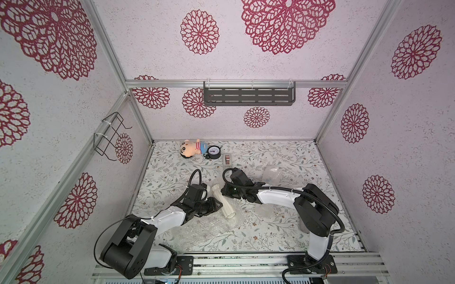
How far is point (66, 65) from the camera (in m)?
0.613
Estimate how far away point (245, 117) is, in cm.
114.8
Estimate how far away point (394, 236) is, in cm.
71.5
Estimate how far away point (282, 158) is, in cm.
114.1
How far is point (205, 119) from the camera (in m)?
1.154
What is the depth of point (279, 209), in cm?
92.2
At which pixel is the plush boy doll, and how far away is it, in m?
(188, 149), 1.083 m
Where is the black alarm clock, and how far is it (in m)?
(213, 152), 1.137 m
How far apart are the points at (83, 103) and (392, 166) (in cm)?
126.3
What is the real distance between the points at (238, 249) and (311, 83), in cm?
91.5
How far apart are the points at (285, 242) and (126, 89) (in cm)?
112.1
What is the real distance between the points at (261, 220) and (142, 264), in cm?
58.8
